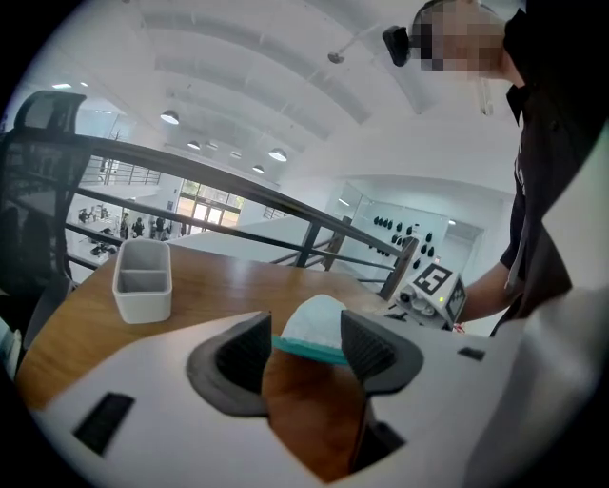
Query: What's the camera depth reading for the point at (218, 232)?
Result: approx. 0.58 m
Query: Depth check: which is nearer the camera, the point at (225, 143) or the point at (347, 120)?
Result: the point at (347, 120)
Query: From the point at (225, 143), how far is the point at (270, 248)?
Result: approx. 5.26 m
Query: How much more distant from the viewpoint is the point at (290, 126) than the point at (192, 265)?
Result: approx. 3.44 m
Query: What depth does the camera see the point at (270, 248) at?
Result: approx. 2.34 m
Query: From where this photo was taken, how far away is the point at (324, 122)?
Result: approx. 3.37 m
